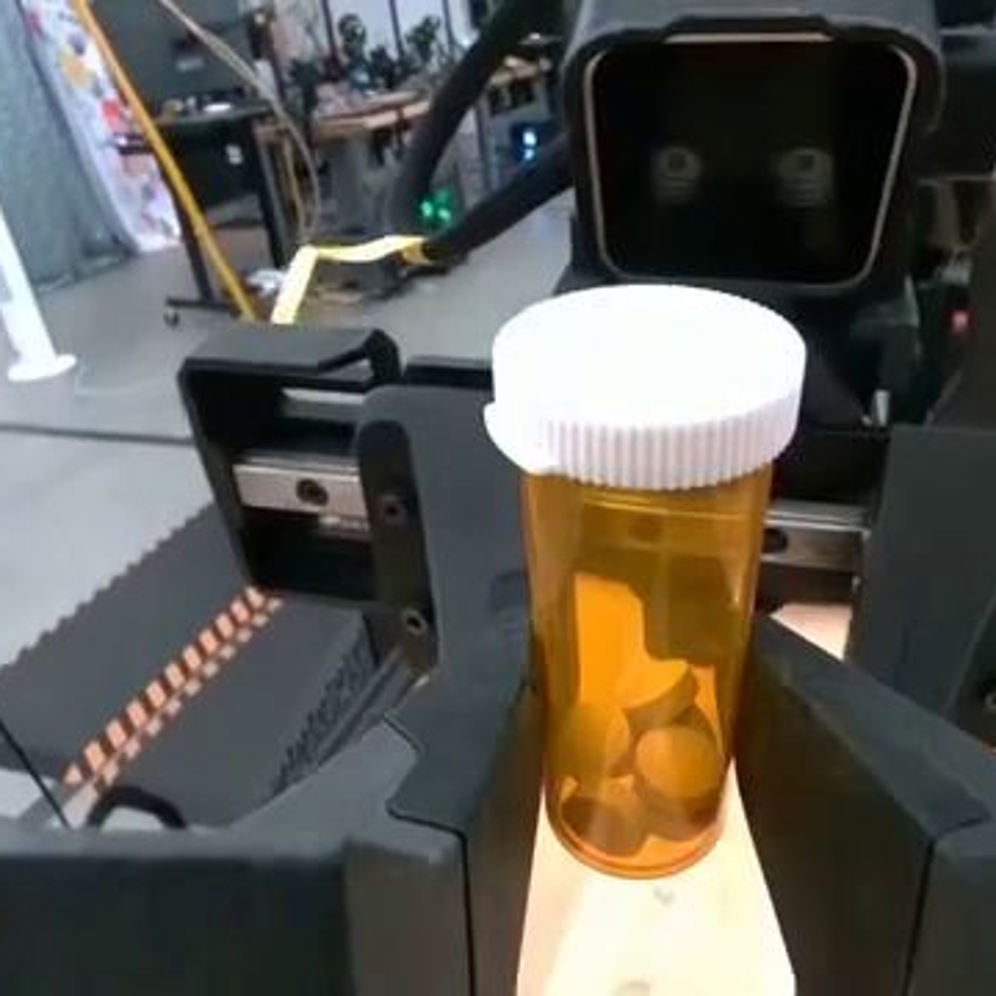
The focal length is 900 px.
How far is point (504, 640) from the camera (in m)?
0.10
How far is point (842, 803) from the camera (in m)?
0.07
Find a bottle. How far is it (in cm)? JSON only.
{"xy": [646, 374], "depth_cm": 6.9}
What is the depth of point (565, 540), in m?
0.07
